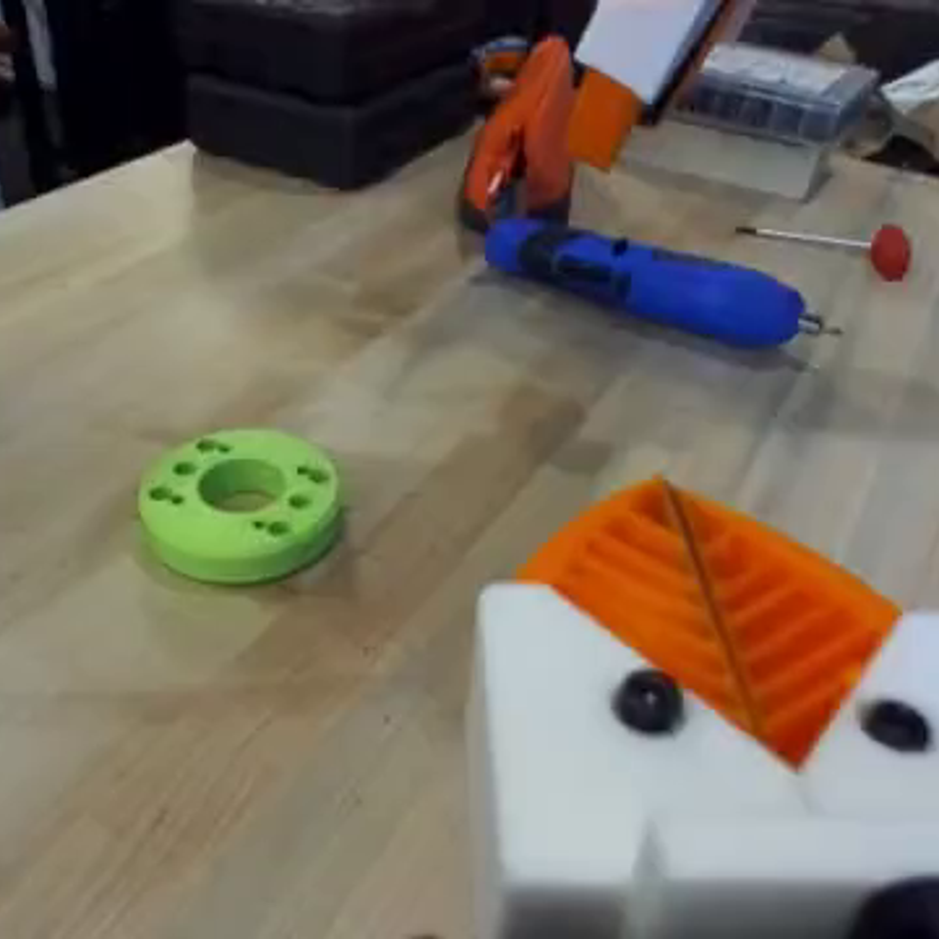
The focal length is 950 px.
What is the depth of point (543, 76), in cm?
69.6
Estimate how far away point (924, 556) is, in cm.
44.0
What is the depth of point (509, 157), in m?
0.65
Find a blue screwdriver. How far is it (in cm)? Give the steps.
Pixel: (684, 290)
Edges: (487, 235), (829, 331)
Span in the image = √((829 - 487)² + (331 - 235)²) = 355 px
Real span ≈ 22.8 cm
Distance = focal length · real span / span in the image = 950 · 22.8 / 355 = 61.0 cm
